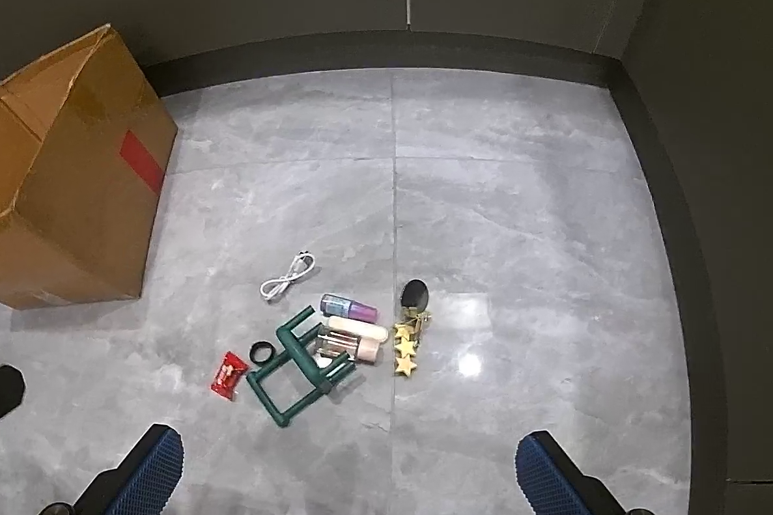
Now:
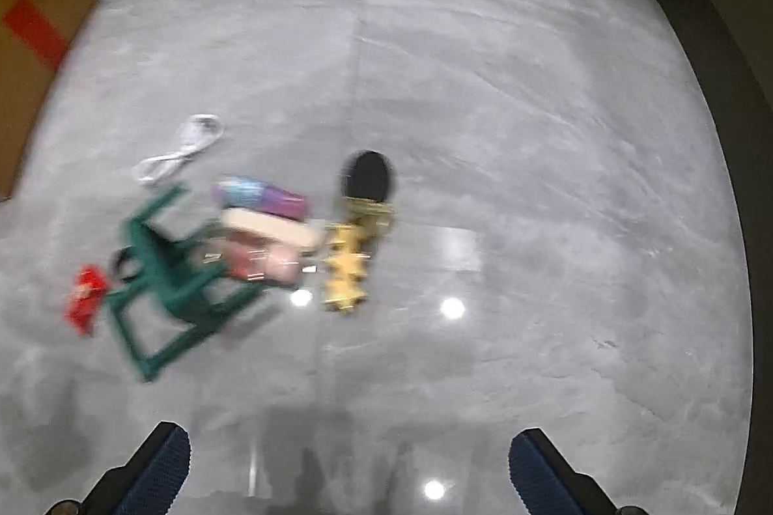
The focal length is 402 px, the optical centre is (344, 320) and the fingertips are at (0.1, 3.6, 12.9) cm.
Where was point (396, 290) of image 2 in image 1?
[434, 361]
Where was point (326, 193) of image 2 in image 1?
[388, 305]
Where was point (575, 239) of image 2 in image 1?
[541, 318]
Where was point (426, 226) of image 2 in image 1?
[449, 320]
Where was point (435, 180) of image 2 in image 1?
[453, 291]
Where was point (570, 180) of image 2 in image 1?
[537, 279]
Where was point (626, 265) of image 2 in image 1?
[576, 329]
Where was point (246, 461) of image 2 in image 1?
[350, 471]
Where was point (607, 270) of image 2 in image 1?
[564, 334]
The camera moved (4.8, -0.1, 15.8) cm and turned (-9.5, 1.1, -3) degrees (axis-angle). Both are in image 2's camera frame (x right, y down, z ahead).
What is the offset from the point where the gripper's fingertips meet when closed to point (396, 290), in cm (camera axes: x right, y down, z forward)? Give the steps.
In image 1: (434, 361)
Lens distortion: too large to triangulate
Depth ≈ 23.5 cm
Right of the camera = (x - centre x) * depth / focal length = (396 - 344) * 23.5 / 402 = 3.0 cm
Down from the camera = (y - centre y) * depth / focal length = (290 - 320) * 23.5 / 402 = -1.8 cm
Offset = (right, down, depth) - fingertips = (3.0, -1.8, 23.5) - (0.1, 3.6, 12.9) = (2.9, -5.4, 10.6) cm
Would the fingertips close on that exact spot? no
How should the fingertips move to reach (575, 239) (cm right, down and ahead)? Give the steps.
In image 1: (541, 318)
Lens distortion: too large to triangulate
Depth ≈ 25.7 cm
Right of the camera ≈ 17.0 cm
Down from the camera ≈ -6.0 cm
Offset = (right, down, depth) - fingertips = (17.0, -6.0, 25.7) - (0.1, 3.6, 12.9) = (16.9, -9.6, 12.8) cm
Would the fingertips close on that exact spot? no
